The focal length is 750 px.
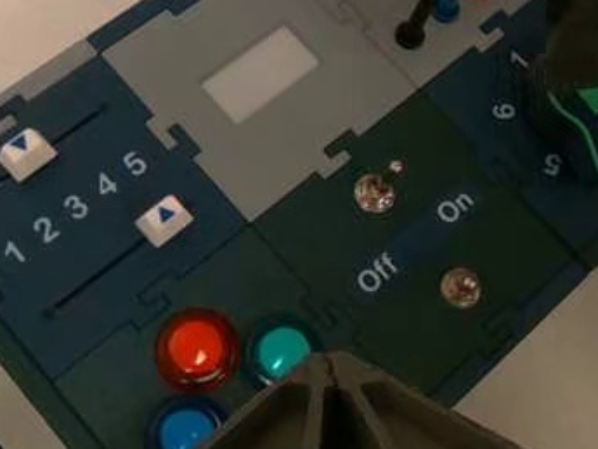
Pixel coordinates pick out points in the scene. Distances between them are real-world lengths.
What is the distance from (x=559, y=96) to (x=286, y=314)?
0.488 feet

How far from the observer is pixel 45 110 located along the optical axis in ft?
1.027

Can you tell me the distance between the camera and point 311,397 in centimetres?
11.3

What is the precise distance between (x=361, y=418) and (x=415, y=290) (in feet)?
0.677

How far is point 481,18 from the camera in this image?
1.169 feet

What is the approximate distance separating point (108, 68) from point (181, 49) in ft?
0.107

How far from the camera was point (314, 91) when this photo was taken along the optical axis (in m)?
0.333

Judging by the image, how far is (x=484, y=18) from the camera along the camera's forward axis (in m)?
0.356

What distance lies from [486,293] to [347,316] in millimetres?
60

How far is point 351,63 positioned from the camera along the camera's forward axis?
1.114 feet

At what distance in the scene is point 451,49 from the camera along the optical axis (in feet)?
1.144

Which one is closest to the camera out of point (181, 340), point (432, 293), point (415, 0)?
point (181, 340)

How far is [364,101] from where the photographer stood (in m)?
0.335

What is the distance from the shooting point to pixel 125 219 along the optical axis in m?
0.303

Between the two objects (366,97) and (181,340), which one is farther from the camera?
(366,97)

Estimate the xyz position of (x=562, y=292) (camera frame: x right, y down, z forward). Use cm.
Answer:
(11.2, 2.9, 32.0)

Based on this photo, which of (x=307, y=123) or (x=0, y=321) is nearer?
(x=0, y=321)

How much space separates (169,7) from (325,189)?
0.108m

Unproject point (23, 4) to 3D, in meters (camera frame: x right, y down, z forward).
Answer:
(-0.155, -0.124, 0.422)

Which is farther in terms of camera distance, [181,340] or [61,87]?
[61,87]

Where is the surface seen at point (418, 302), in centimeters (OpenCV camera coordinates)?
(4.9, 3.2, 31.0)

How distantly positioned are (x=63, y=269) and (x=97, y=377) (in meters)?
0.045

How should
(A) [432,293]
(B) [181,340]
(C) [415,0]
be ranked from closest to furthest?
(B) [181,340] → (A) [432,293] → (C) [415,0]
